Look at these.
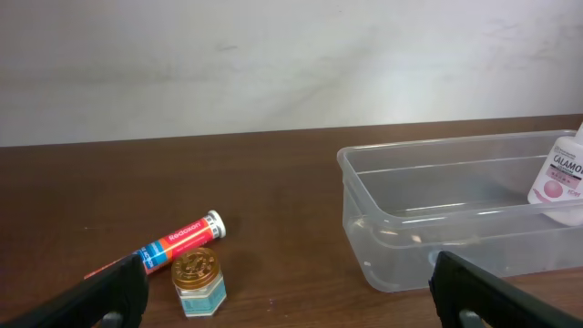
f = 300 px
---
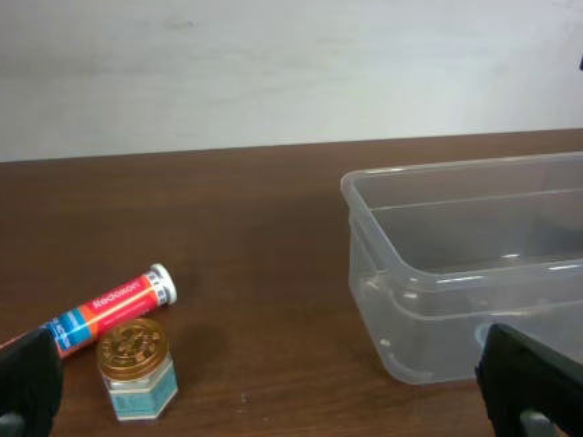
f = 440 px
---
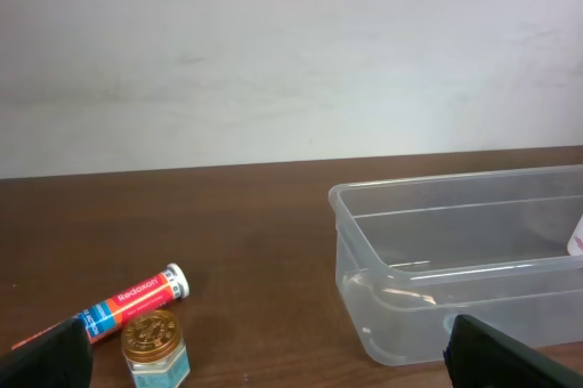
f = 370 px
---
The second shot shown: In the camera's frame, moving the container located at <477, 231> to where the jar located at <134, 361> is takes 25.2 centimeters left, 6.3 centimeters down and 12.7 centimeters back.
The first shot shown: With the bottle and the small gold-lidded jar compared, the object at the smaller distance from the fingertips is the small gold-lidded jar.
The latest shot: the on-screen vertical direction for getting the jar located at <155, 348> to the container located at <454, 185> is up
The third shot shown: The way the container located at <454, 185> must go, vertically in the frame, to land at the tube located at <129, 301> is down.
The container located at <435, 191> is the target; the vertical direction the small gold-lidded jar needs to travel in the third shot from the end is up.
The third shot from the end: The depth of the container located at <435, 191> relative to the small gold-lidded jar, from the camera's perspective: farther.
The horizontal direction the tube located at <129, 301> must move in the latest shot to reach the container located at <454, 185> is right.
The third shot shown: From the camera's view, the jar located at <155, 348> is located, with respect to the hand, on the left.
